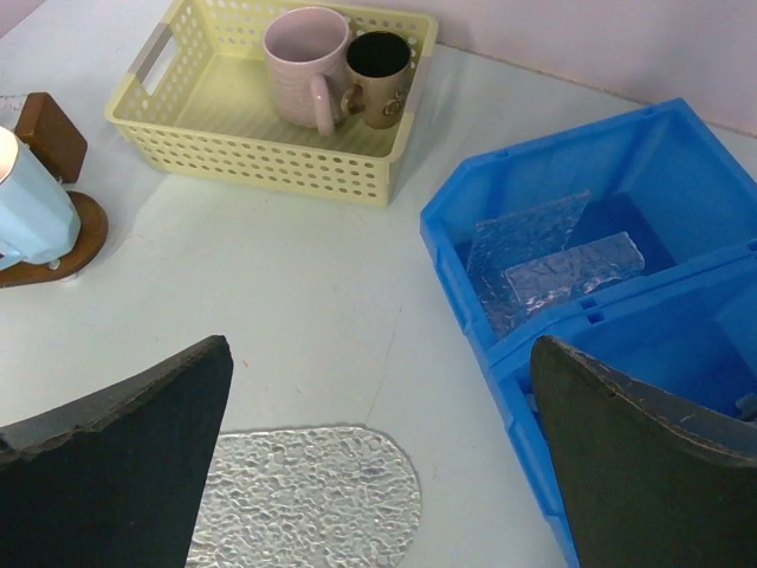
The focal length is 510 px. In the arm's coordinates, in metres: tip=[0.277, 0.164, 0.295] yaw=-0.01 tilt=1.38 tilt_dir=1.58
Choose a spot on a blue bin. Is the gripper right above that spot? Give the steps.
Blue bin: pixel (677, 195)
Spot straight below the gripper: (407, 479)
Gap right in the image ≈ 0.249 m
Gap up in the image ≈ 0.229 m
Image right, in the arm's axes = (cos(yaw), sin(yaw)) = (cos(-0.01), sin(-0.01)) = (1.000, -0.010)
Image up, in the arm's axes = (-sin(yaw), cos(yaw)) = (0.010, 1.000)
Move = gap right × image right + gap up × image up = 0.249 × (1.000, -0.010) + 0.229 × (0.010, 1.000) = (0.251, 0.227) m
New position = tip + move = (0.277, 0.164) + (0.251, 0.227) = (0.528, 0.391) m
Length of the move = √(0.251² + 0.227²) = 0.338 m
Lined up (within 0.02 m)? 0.338 ≥ 0.02, so no
